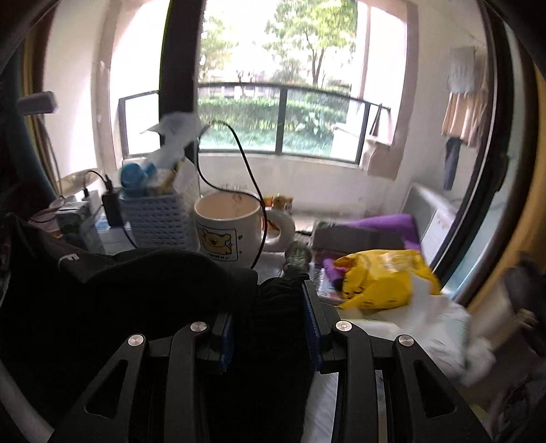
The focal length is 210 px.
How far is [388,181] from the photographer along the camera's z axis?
181.4cm

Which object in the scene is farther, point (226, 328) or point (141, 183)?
point (141, 183)

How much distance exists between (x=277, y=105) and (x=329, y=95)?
1.640ft

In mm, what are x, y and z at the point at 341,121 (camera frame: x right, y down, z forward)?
(662, -1045, 1708)

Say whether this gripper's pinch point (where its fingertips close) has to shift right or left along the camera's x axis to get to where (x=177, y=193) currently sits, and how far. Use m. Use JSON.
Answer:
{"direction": "left", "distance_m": 0.120}

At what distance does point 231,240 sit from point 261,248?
0.044m

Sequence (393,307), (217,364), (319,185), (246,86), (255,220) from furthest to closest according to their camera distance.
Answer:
(319,185) → (246,86) → (255,220) → (393,307) → (217,364)

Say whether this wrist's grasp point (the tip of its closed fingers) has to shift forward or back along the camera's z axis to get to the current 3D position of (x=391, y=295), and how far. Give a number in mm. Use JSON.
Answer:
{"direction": "forward", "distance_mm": 64}

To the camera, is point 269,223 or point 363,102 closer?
point 269,223

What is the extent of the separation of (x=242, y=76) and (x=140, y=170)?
5.705 feet

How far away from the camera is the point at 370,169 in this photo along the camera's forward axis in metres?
1.759

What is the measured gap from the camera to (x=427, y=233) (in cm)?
146.3

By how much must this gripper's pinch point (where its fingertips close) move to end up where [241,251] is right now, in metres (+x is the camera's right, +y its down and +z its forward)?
(-0.042, -0.009, 0.167)

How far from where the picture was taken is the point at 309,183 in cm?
189.0

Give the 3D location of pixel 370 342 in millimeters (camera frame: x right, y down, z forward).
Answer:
(36, 40, 63)

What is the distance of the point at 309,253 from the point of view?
0.290 m

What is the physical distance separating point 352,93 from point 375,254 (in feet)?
6.420

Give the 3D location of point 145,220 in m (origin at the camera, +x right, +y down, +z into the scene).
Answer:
(-0.173, -0.016, 0.256)

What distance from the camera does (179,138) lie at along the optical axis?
0.982 ft

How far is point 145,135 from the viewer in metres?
1.617

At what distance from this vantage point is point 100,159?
1468 mm

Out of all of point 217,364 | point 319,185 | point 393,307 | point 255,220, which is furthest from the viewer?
point 319,185

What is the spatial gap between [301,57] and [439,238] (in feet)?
6.296

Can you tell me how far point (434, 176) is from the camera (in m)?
1.508

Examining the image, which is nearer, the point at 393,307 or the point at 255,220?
the point at 393,307

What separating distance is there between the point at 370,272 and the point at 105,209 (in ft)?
1.451

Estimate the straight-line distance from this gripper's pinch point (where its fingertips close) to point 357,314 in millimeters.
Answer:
118
